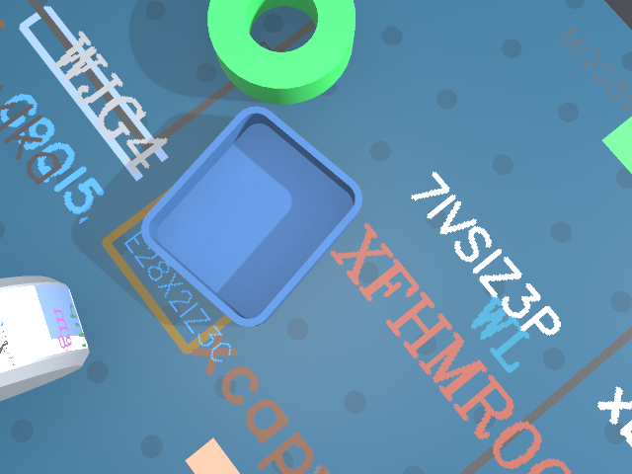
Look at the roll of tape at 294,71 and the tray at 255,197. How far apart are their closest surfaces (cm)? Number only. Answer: 0.8
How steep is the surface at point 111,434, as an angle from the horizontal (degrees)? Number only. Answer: 0
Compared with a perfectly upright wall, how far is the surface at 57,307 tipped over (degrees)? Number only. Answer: 8
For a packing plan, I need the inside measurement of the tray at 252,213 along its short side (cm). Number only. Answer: 6.1
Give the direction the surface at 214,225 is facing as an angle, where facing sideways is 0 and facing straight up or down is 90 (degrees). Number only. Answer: 90
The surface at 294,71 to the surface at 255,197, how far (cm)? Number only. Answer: 5.7
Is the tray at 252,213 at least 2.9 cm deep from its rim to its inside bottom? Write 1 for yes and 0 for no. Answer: 0
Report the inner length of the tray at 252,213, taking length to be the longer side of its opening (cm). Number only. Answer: 7.1
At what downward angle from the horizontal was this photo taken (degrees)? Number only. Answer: 82
